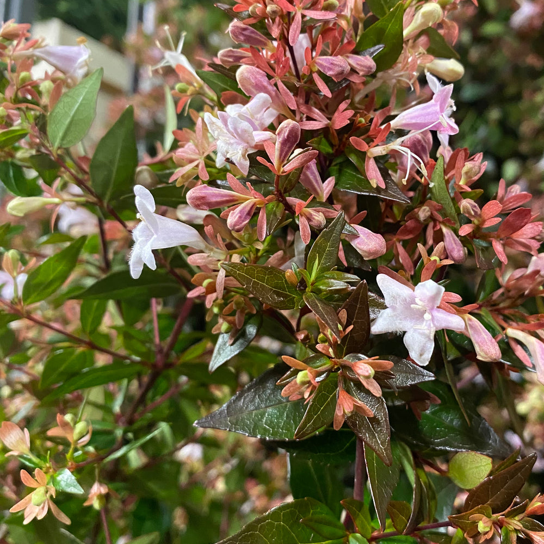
What's the z-distance of the white tubular flower near (x=414, y=315) from the camera? [mm]
=> 145
From the elongated flower tube near (x=156, y=233), how far is the unopened bud near (x=29, y=204)? [mm]
=> 52
Need depth of the young reddish leaf near (x=258, y=409) from the camera. [mm]
=> 160
